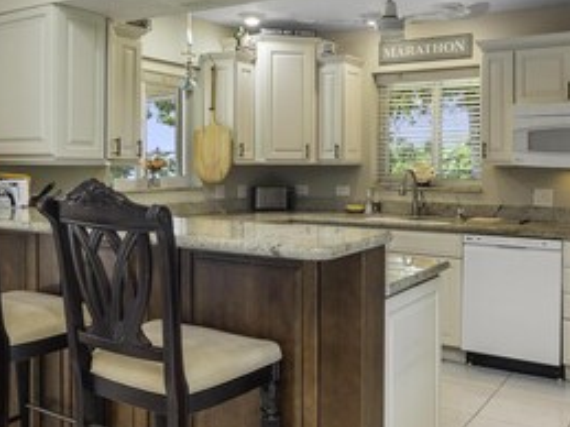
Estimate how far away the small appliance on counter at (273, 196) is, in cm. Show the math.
Opposite edges: (252, 198), (294, 198)
Actual size: about 38.6 cm
Apparent size = 294 - 252 = 42 px
Focal length: about 620 px
Depth = focal length * actual size / apparent size = 620 * 38.6 / 42 = 569.8 cm
